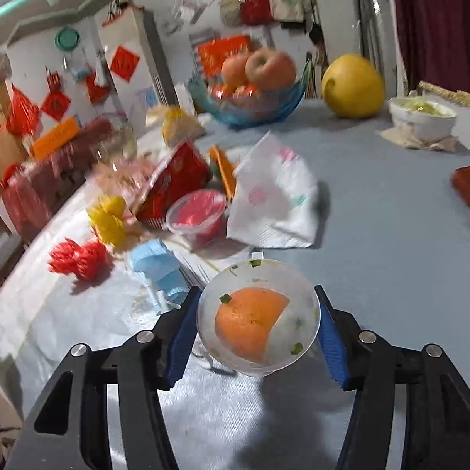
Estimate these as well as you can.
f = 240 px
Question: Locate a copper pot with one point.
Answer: not visible

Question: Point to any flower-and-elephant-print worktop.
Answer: flower-and-elephant-print worktop not visible

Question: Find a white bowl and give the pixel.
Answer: [421, 117]

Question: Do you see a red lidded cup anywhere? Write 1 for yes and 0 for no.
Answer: 1

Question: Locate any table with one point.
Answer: [392, 239]

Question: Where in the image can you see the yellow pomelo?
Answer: [352, 86]

